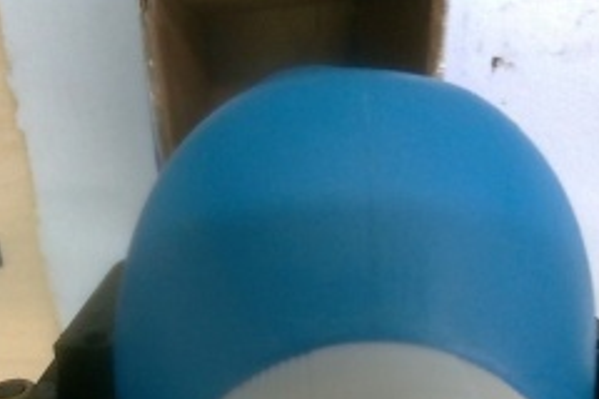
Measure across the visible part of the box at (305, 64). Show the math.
Actual size ≈ 9.9 cm
Edge pixels: (148, 64), (438, 64)
Apparent size = 438 − 148 = 290 px
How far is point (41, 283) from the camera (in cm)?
40.4
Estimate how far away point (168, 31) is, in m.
0.204
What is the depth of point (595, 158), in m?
0.347
